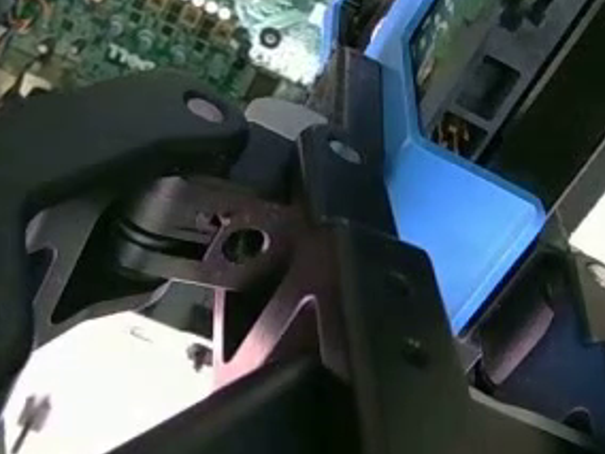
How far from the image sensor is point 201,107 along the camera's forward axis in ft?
0.362

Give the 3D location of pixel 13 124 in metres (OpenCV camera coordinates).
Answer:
(-0.031, -0.011, 0.091)

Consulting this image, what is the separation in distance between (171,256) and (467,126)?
0.055 meters

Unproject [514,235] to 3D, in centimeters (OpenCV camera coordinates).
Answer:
(3.2, 0.1, 12.6)

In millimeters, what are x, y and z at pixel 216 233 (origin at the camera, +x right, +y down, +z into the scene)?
(-11, 1, 108)

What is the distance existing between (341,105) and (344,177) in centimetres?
2.7

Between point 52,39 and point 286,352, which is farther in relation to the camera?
point 52,39

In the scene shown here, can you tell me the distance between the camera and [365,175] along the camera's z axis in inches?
4.51

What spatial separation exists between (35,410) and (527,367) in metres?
0.539

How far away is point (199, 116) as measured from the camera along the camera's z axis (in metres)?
0.108

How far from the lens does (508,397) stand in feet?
0.400

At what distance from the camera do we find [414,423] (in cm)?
7.4

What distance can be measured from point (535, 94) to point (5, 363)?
9.2cm

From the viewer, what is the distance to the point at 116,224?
10.3 cm

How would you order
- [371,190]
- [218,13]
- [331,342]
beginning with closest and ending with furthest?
[331,342], [371,190], [218,13]

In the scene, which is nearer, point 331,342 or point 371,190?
point 331,342

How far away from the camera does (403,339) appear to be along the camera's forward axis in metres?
0.083

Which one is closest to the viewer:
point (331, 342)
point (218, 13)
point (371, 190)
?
point (331, 342)

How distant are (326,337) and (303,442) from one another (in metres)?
0.012

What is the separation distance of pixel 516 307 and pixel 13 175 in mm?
77

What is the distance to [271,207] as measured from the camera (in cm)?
10.9

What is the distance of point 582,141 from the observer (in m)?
0.132
